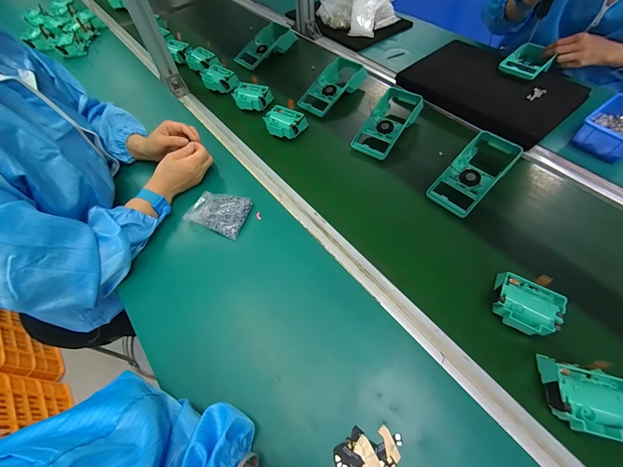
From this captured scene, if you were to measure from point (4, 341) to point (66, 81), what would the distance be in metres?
0.886

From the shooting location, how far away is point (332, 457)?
1.060 ft

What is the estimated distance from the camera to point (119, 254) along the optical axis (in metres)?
0.430

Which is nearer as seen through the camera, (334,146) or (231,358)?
(231,358)

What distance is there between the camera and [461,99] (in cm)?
66.0

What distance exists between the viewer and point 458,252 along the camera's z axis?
482mm

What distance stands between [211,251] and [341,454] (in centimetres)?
33.7

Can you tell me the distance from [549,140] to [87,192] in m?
0.881

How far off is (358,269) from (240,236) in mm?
208

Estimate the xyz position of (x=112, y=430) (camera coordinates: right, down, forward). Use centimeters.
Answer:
(-16.3, 16.2, 23.5)

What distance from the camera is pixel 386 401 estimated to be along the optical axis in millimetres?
347

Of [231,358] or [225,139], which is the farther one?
[225,139]

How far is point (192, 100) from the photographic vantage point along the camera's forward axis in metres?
0.717

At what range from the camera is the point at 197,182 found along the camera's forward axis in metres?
0.551

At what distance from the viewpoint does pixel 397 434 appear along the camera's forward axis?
1.086ft

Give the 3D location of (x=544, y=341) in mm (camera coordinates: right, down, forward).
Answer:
(312, 145, 384)

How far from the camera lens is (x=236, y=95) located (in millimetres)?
662

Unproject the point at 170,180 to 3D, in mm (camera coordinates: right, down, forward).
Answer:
(-249, -93, 503)

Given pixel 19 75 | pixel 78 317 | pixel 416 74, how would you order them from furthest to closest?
1. pixel 416 74
2. pixel 78 317
3. pixel 19 75

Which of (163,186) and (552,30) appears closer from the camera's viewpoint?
(163,186)

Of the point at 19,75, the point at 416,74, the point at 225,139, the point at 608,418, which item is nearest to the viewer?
the point at 608,418

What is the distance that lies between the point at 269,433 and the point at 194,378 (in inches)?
4.78

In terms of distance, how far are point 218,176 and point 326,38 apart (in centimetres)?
60.0
